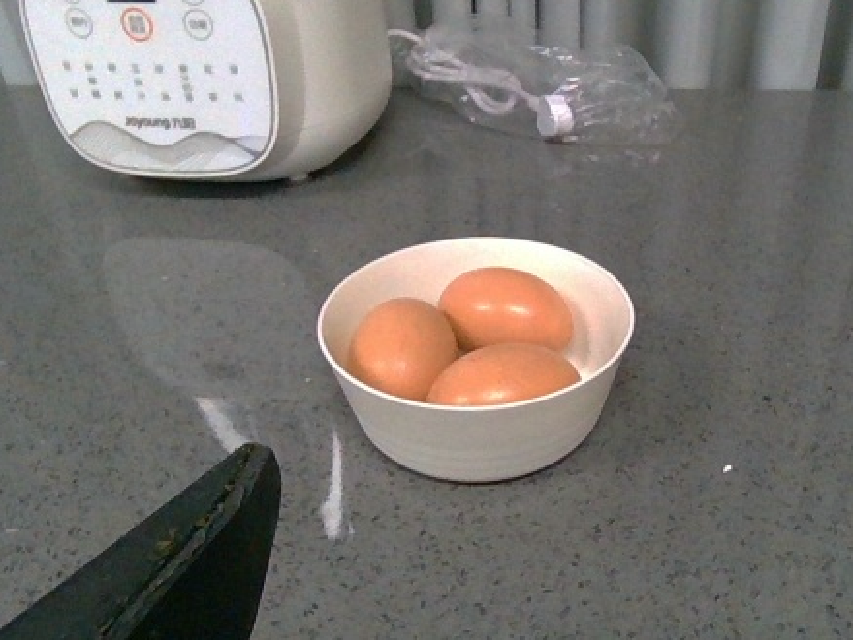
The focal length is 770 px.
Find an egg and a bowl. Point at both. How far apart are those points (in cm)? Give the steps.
Egg: pixel (495, 375), depth: about 26.5 cm
Bowl: pixel (450, 443), depth: about 25.8 cm
Difference in the image plane: about 2.6 cm
Depth difference = 26.5 - 25.8 = 0.7 cm
Distance = sqrt(difference in the image plane^2 + depth difference^2) = sqrt(2.6^2 + 0.7^2) = 2.7 cm
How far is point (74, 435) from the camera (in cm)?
30.6
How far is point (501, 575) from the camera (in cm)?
24.6
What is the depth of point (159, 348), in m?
0.36
